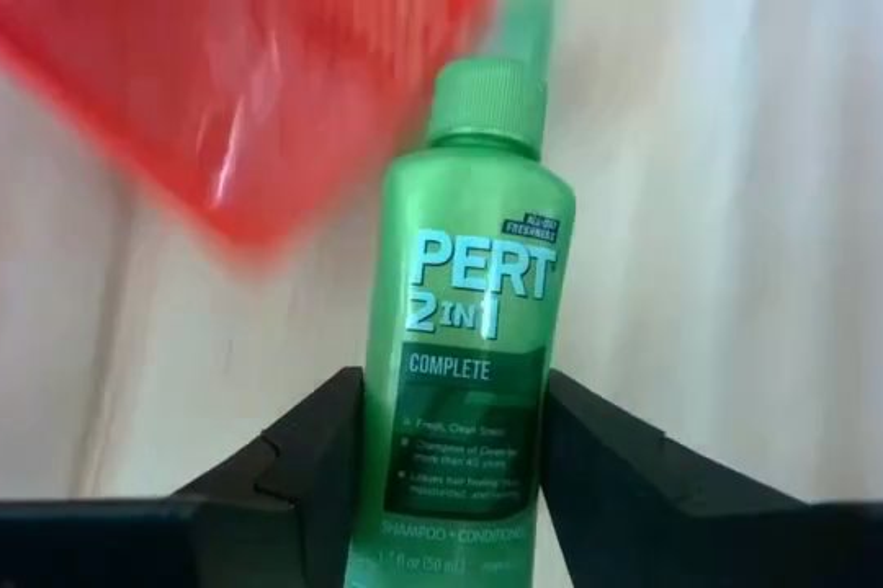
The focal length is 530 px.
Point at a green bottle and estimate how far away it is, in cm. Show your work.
Location: (478, 206)
Edge pixels: (372, 317), (552, 336)
Size in pixels = √((552 − 372)² + (336 − 317)²) = 181 px
Actual size ≈ 3.1 cm
Distance from the camera = focal length × actual size / size in pixels = 530 × 3.1 / 181 = 9.1 cm
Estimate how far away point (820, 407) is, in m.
0.228
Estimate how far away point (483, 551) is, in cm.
8.3
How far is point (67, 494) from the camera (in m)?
0.166
